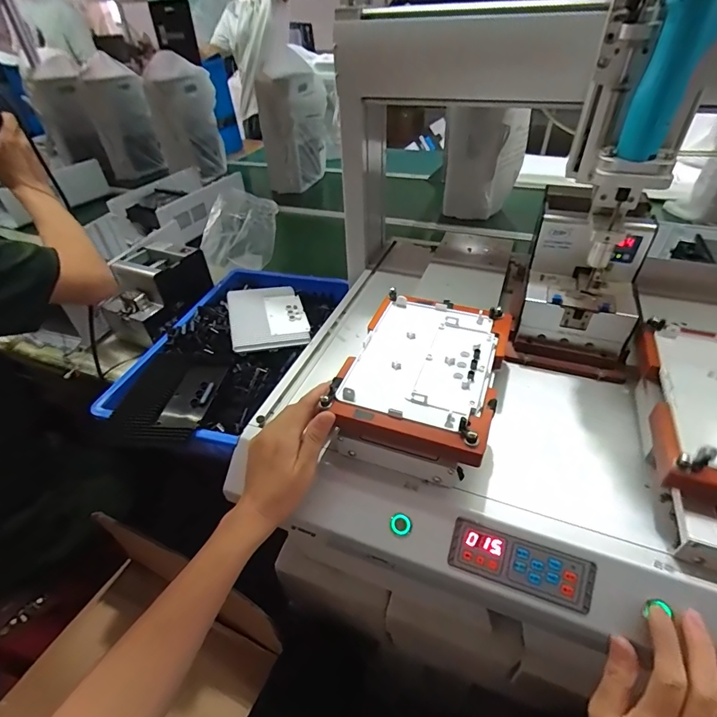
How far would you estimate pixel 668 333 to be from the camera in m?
0.45

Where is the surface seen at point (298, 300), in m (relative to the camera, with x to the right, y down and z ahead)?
(-0.118, -0.113, 0.797)

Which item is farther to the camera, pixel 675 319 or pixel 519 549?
pixel 675 319

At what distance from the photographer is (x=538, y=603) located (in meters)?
0.35

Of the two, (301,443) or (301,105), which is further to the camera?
(301,105)

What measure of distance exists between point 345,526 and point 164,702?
19.5cm

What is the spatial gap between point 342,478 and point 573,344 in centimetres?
32.8

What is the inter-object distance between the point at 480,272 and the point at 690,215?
3.171ft

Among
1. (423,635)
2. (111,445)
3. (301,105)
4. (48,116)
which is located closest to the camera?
(111,445)

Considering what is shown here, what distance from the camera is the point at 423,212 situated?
4.430ft

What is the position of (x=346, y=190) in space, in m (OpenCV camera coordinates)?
(-0.018, -0.262, 0.634)

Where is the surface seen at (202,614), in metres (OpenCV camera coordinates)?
(-0.136, 0.223, 0.355)

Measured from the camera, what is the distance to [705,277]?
0.60m

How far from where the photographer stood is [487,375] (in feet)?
1.39

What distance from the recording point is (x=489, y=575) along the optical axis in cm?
36.1

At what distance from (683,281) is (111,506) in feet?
3.64

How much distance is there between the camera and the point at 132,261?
33.73 inches

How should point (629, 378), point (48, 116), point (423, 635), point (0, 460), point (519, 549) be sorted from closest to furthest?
1. point (519, 549)
2. point (629, 378)
3. point (423, 635)
4. point (0, 460)
5. point (48, 116)

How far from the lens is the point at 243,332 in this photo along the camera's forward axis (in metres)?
0.70

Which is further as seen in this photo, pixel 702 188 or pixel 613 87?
pixel 702 188

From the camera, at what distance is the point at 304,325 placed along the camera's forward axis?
738mm

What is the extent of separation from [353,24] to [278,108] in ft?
3.19

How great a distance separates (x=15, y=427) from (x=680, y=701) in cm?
112.5
